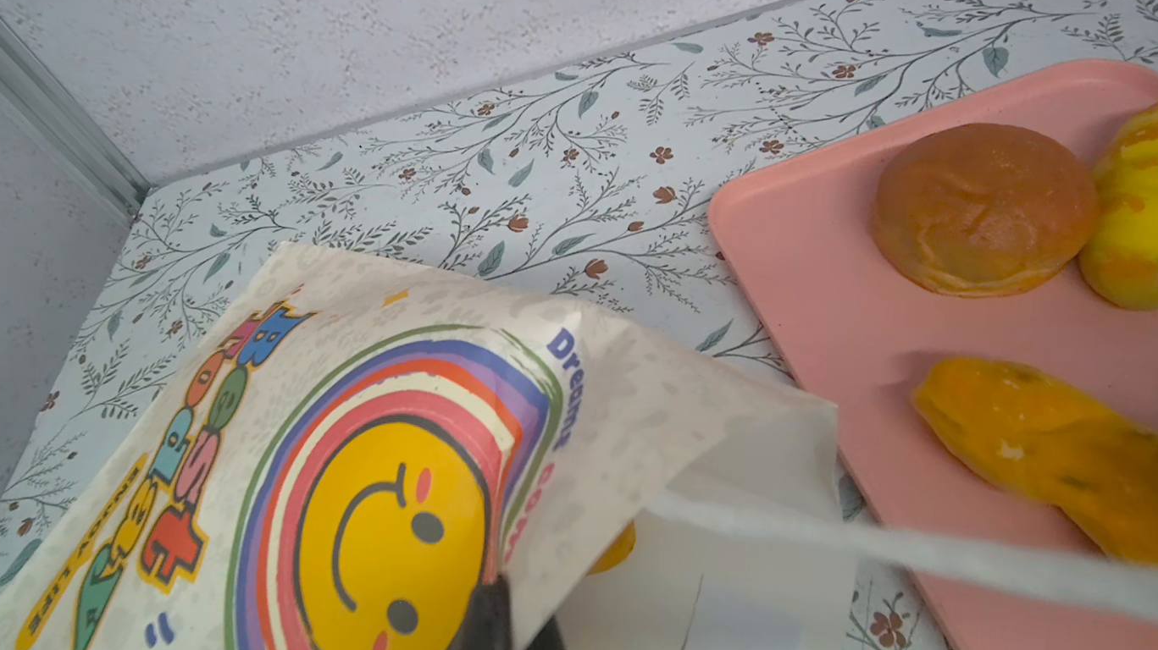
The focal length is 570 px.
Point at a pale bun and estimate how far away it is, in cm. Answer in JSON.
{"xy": [988, 196], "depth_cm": 27.6}
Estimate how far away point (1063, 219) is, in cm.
26.8
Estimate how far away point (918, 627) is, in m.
0.229
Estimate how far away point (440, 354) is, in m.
0.129
